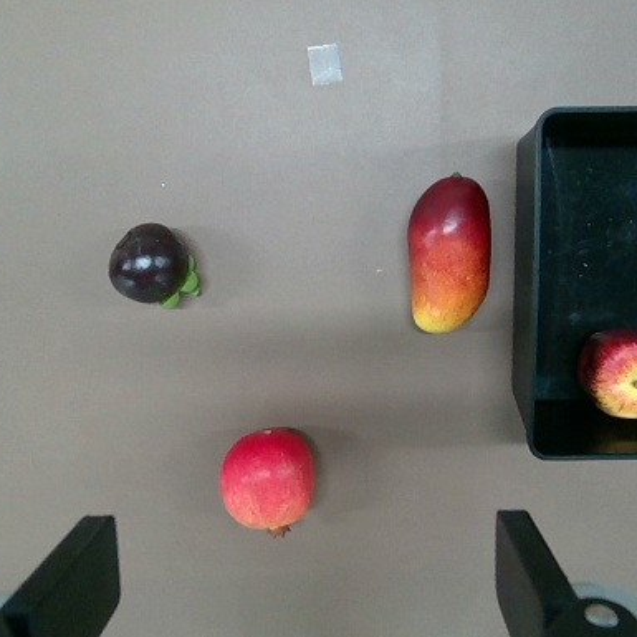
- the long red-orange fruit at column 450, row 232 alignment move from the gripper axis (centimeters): 8.2 to the right, then 7.4 up
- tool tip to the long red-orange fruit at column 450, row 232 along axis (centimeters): 31.1
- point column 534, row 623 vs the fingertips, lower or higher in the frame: lower
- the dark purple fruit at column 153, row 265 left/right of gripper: left
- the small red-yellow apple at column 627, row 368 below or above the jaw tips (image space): above
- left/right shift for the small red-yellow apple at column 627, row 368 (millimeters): 215 to the right
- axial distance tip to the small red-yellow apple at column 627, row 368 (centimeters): 30.9
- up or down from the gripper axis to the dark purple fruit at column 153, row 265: up
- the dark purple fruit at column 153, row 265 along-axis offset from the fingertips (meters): 0.324
